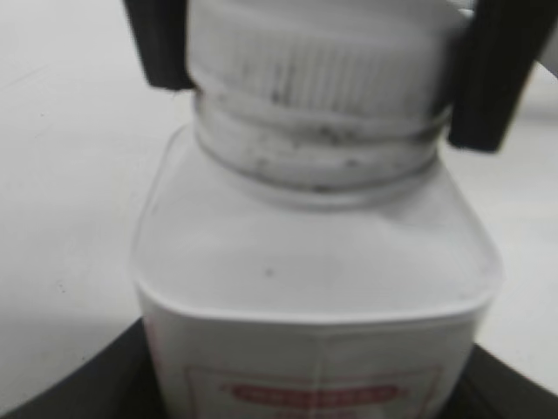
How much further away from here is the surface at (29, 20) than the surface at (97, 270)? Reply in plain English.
by 24.1 cm
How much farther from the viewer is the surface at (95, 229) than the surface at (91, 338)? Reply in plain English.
Just about 4.4 cm.
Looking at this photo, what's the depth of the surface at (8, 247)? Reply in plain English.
I'd estimate 19.1 cm.
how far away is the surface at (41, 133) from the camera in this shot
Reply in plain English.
26.6 cm, roughly.
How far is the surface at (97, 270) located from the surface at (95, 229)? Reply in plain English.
approx 2.7 cm
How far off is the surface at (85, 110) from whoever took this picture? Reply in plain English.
That's 29.2 cm.
